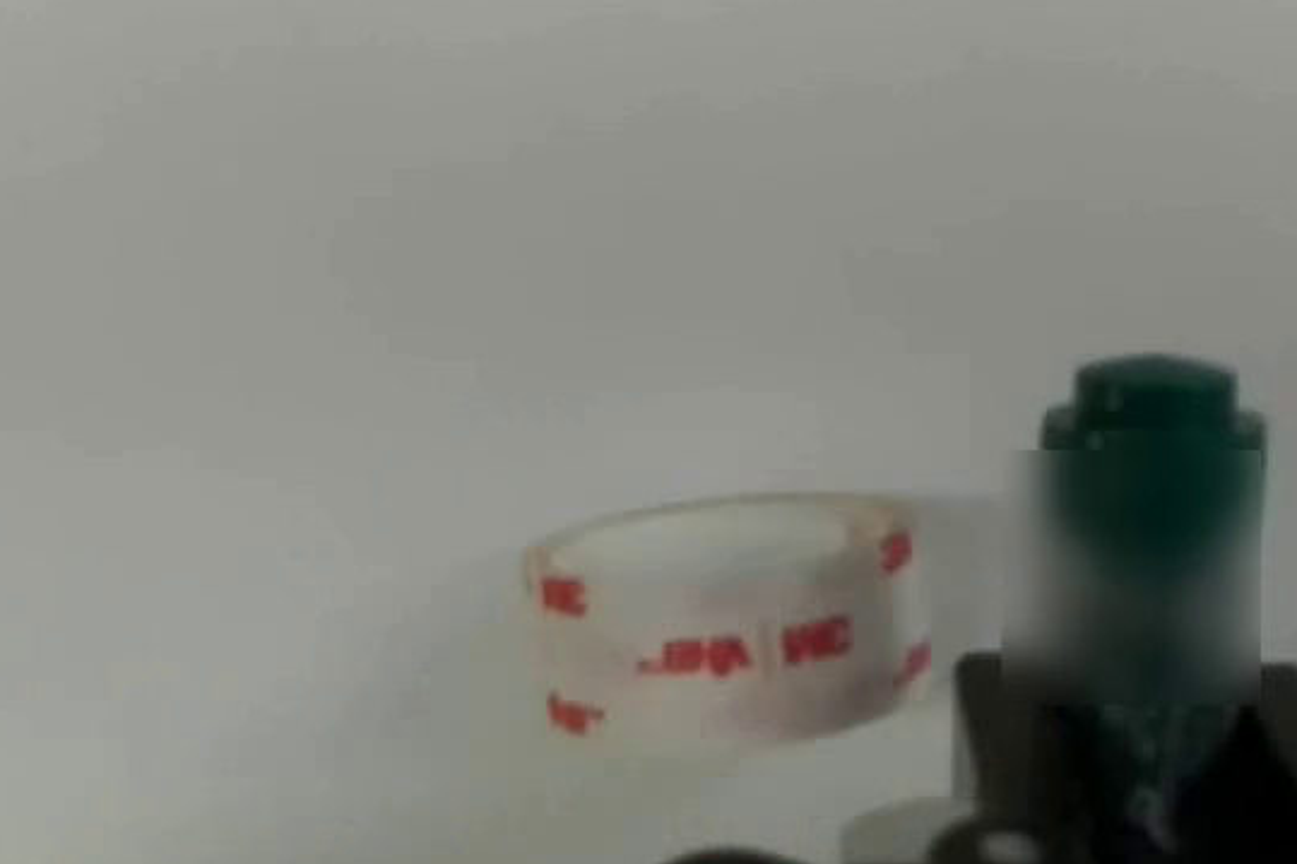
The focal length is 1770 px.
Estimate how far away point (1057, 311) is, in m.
0.205
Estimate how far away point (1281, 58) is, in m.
0.195
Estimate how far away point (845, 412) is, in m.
0.210
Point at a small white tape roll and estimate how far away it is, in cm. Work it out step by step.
Location: (725, 610)
Edge pixels: (532, 645), (919, 599)
Apparent size = sqrt((919 - 532)^2 + (645 - 599)^2) = 390 px
Actual size ≈ 4.1 cm
Distance = focal length * actual size / apparent size = 1770 * 4.1 / 390 = 18.6 cm
